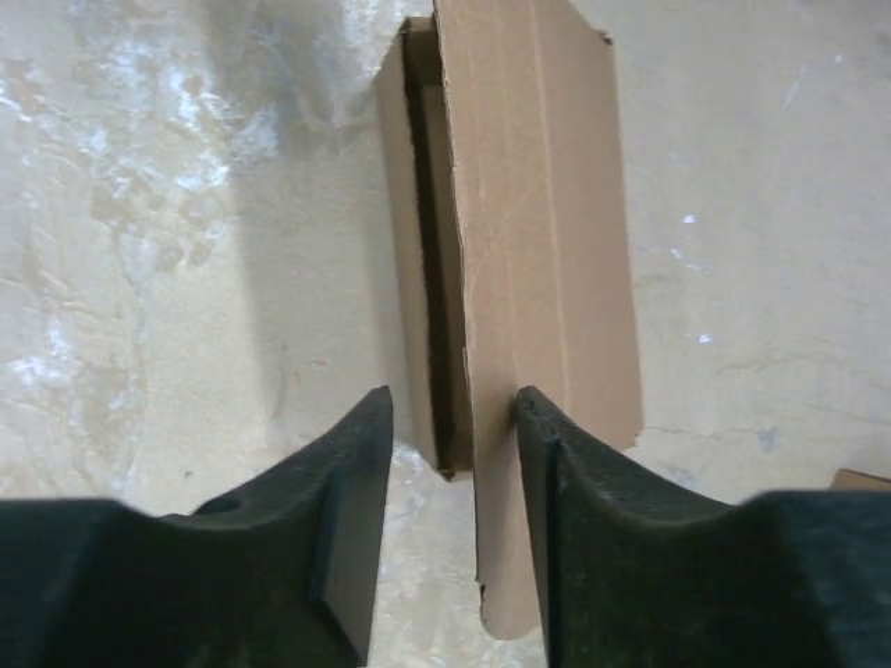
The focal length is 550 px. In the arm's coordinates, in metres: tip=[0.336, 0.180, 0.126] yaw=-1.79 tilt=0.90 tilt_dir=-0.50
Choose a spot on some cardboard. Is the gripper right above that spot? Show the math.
Cardboard: pixel (499, 110)
Where the gripper would land: (369, 365)
Gap right in the picture ≈ 0.015 m
Gap up in the picture ≈ 0.080 m
Picture right, in the arm's axes = (cos(yaw), sin(yaw)) = (cos(-1.79), sin(-1.79)) = (-0.217, -0.976)
Picture up, in the arm's axes = (-sin(yaw), cos(yaw)) = (0.976, -0.217)
Move = gap right · picture right + gap up · picture up = 0.015 · (-0.217, -0.976) + 0.080 · (0.976, -0.217) = (0.075, -0.032) m
Goal = tip + move = (0.336, 0.180) + (0.075, -0.032) = (0.411, 0.148) m
Distance to move = √(0.075² + (-0.032)²) = 0.082 m
Lined up (within 0.02 m)? 0.082 ≥ 0.02, so no
